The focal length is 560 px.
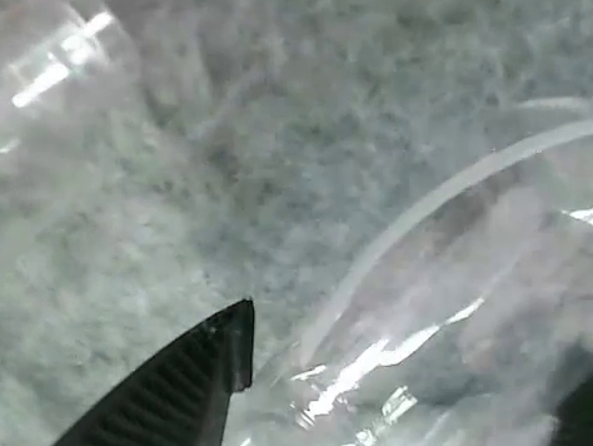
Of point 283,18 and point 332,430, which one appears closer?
point 283,18

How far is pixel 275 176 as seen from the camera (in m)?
0.123

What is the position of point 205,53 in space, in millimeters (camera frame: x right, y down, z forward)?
(-18, -35, 116)

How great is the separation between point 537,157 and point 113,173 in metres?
0.091

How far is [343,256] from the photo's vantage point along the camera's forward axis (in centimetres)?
12.8

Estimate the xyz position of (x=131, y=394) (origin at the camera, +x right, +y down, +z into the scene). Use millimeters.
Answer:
(-28, 29, 95)

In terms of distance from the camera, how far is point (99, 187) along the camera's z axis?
0.416ft

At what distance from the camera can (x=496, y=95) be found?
115mm

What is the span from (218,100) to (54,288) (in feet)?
0.200

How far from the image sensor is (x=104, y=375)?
0.143 meters

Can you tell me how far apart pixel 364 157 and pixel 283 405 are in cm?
6.5

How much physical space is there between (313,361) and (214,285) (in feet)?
0.100

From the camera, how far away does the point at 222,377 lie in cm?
10.7

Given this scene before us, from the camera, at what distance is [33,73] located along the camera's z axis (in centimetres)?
12.0

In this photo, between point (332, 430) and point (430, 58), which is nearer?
point (430, 58)

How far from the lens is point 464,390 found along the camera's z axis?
13.4 cm
